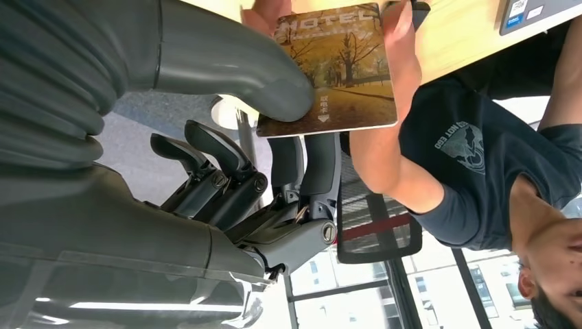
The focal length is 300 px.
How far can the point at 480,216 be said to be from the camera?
1.580ft

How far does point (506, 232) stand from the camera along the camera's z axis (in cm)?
48.1

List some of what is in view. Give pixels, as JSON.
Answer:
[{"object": "card", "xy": [336, 68]}]

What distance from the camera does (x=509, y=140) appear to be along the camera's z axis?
1.685 ft
